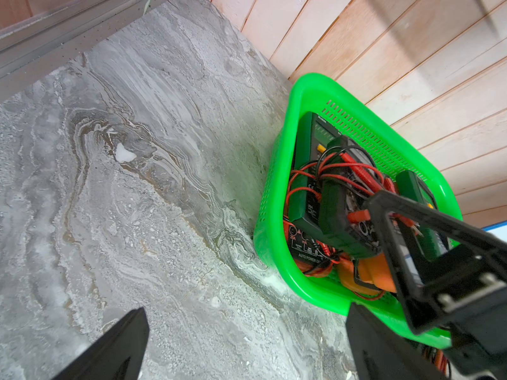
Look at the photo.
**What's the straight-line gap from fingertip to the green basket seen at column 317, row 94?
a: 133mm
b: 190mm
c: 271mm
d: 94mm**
c: 271mm

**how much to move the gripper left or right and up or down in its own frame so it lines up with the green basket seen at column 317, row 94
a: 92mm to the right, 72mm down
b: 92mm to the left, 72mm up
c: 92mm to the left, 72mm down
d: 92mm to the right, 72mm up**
d: 92mm to the right, 72mm up

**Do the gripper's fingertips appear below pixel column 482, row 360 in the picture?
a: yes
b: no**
b: no

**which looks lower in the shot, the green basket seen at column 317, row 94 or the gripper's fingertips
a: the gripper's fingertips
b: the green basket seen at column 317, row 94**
a: the gripper's fingertips

